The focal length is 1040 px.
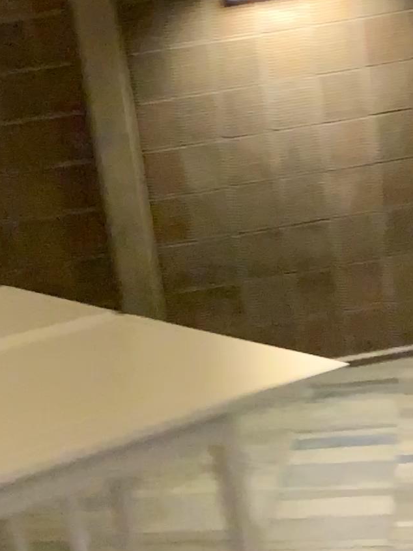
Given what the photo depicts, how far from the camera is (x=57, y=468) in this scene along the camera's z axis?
1.06m

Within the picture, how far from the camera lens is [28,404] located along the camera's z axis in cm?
123

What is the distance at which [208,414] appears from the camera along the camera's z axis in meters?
1.14

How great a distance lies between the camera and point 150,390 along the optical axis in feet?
3.97

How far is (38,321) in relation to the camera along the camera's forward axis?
65.2 inches

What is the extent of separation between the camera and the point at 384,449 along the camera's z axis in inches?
167
